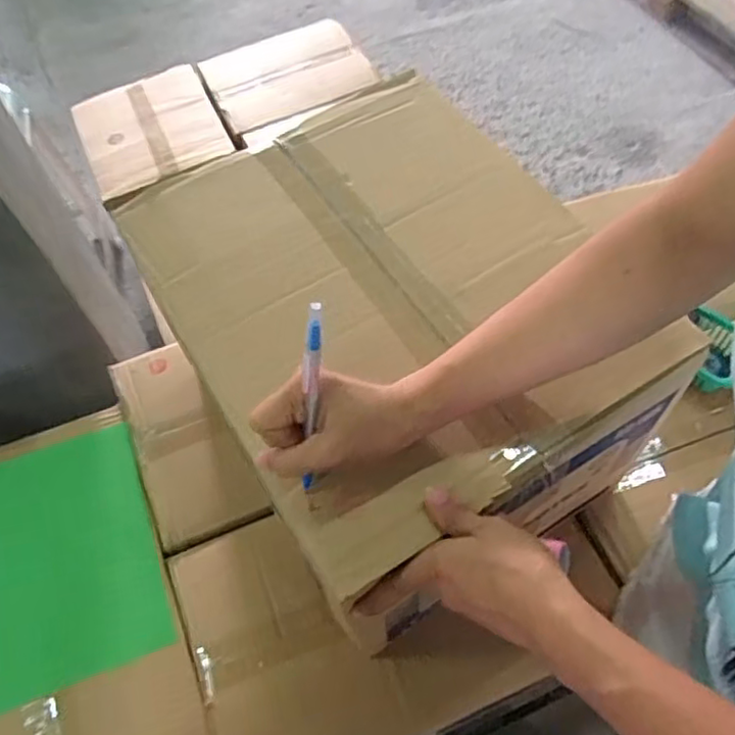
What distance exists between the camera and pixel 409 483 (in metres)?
0.452

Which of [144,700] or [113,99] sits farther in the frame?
[113,99]

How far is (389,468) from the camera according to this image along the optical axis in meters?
0.454

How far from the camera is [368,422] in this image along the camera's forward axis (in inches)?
16.21

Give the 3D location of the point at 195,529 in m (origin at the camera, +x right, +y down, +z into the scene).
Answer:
(-0.201, 0.189, 0.767)

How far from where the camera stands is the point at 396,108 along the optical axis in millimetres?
659

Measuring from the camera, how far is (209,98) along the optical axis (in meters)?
1.972

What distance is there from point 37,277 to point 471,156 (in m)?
0.561

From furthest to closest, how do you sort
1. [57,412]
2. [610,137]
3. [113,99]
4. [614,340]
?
[610,137] > [113,99] > [57,412] > [614,340]

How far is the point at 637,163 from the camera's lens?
2461 millimetres

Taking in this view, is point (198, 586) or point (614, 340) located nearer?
point (614, 340)

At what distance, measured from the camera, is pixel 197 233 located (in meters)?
0.577

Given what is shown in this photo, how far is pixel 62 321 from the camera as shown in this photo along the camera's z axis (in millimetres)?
898

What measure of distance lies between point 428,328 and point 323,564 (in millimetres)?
197

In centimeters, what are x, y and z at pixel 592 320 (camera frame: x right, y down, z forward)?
(14.1, -3.0, 41.1)

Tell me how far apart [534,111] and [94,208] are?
1.744m

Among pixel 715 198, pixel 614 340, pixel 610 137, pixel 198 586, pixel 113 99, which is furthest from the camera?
pixel 610 137

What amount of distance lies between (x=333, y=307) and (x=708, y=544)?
31.4 centimetres

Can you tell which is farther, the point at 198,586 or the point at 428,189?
the point at 198,586

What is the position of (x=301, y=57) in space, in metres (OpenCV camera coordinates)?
(-0.207, -0.976, 2.072)

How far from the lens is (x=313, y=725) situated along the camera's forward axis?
65.6 centimetres

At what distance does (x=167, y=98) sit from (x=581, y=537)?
1770mm

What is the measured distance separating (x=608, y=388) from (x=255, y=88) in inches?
64.75
